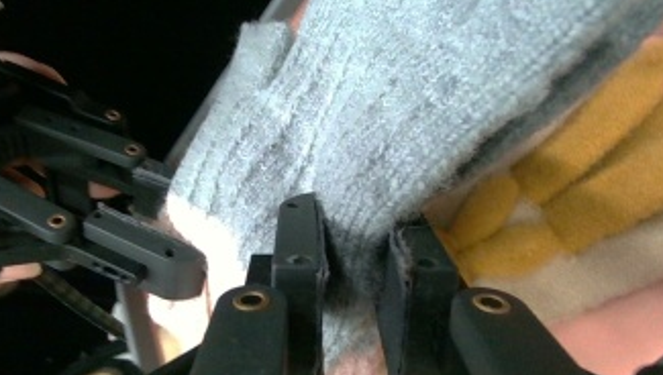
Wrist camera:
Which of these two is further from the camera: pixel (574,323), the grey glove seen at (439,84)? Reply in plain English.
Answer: Pixel (574,323).
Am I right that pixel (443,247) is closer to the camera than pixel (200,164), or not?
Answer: Yes
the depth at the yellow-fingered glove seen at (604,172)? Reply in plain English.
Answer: The camera is 15.5 cm from the yellow-fingered glove seen at (604,172).
